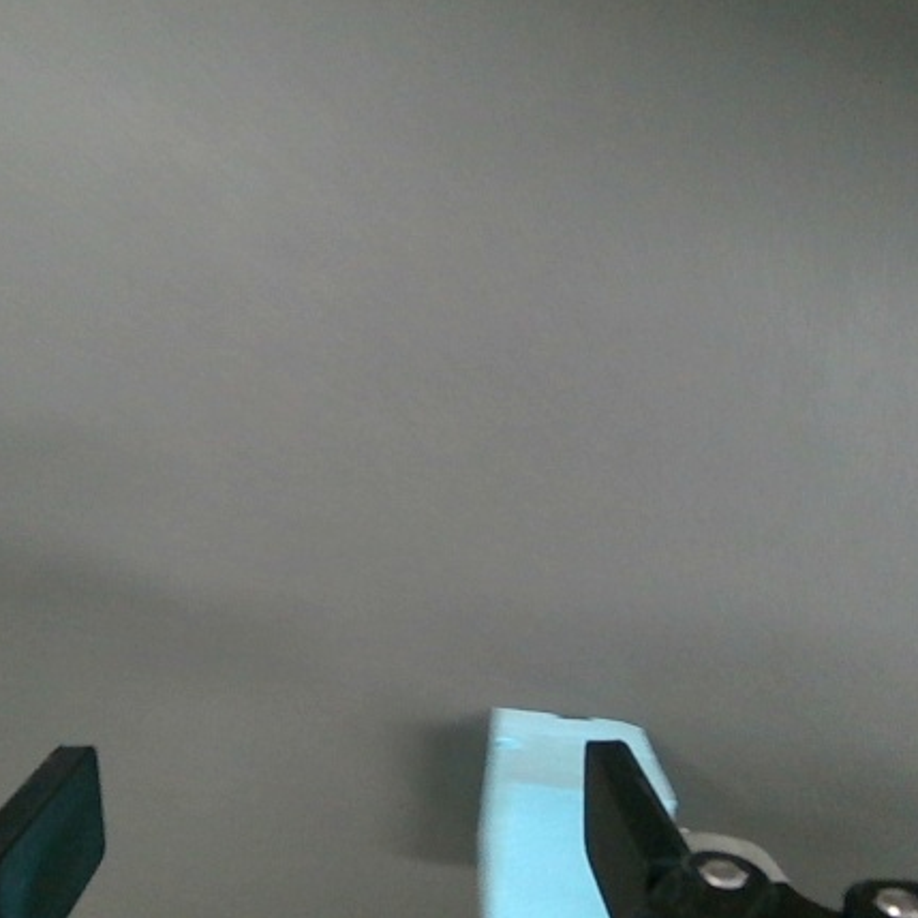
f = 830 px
I need to move sideways to line up with the blue block @ x=553, y=839, and the move is 6.4 centimetres right.
Counting only the direction the gripper points, the blue block @ x=553, y=839 is ahead of the jaw tips by 11.5 centimetres.
